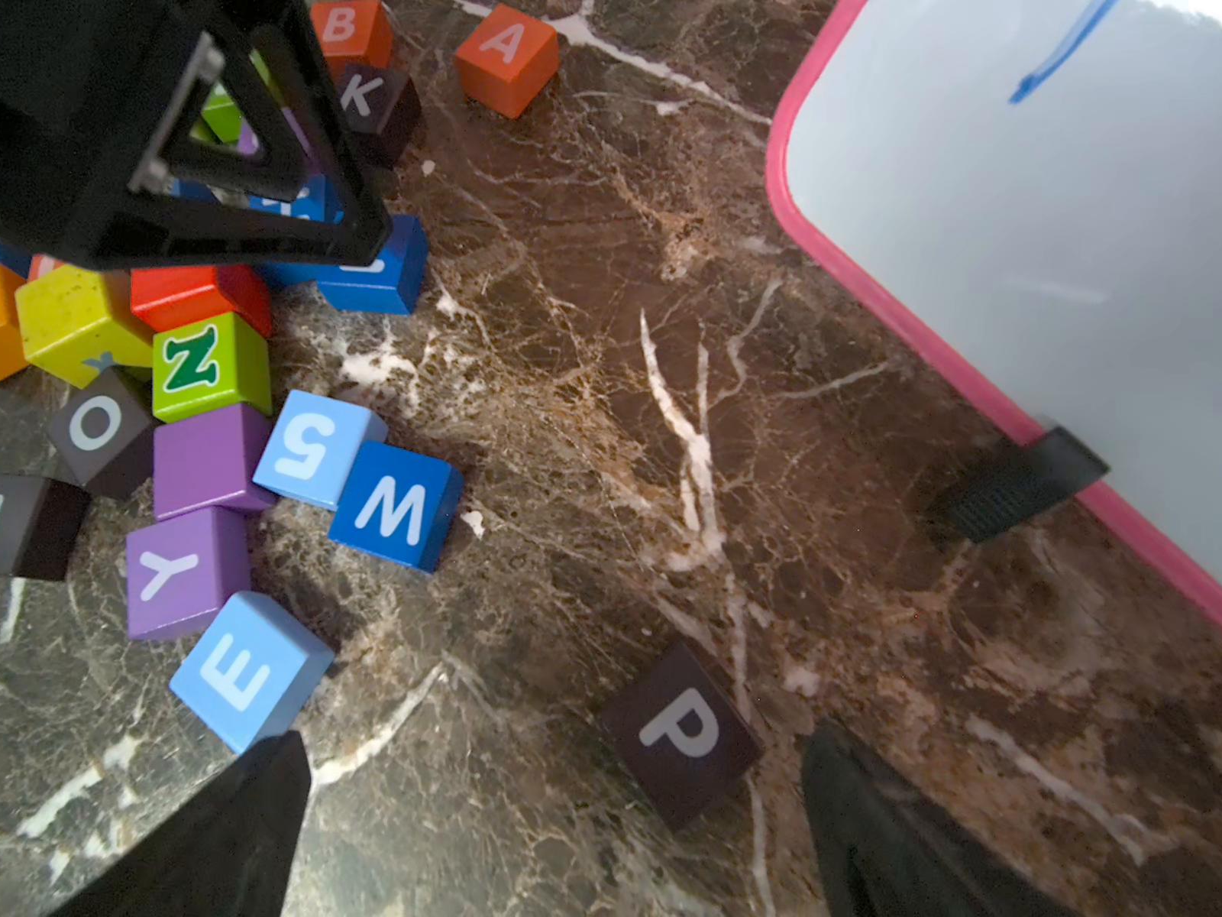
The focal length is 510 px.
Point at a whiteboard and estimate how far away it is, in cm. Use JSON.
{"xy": [1059, 234], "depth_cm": 11.1}
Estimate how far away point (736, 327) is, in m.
0.170
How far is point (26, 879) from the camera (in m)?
0.145
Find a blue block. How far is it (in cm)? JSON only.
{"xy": [250, 673], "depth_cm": 14.0}
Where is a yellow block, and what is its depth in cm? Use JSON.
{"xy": [82, 329], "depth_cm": 16.3}
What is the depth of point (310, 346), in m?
0.187
